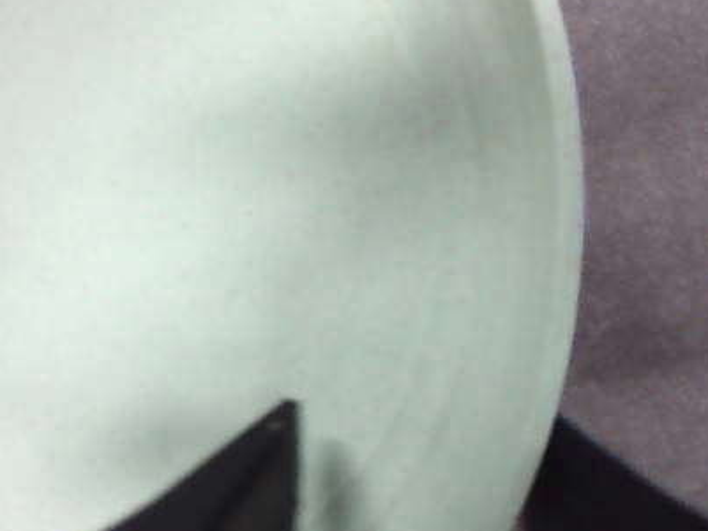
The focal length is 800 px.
Is the plate near (180, 189) in excess of 20 cm from the lens? Return a boolean.
Answer:
False
Estimate the distance between the camera and the spot at (228, 230). (Unit: centimetres)
Answer:
~16.1 cm.
Would you say the spot at (611, 411) is behind the spot at (170, 452), depth-wise, from the camera's view? Return a boolean.
Answer:
True
Am I right that the spot at (537, 496) is closer to the camera than the spot at (163, 126), or not? Return a boolean.
Answer:
True
For the log: distance between the spot at (611, 411) and the plate near (180, 189)? (Unit: centimetres)
Answer:
~19.7 cm.
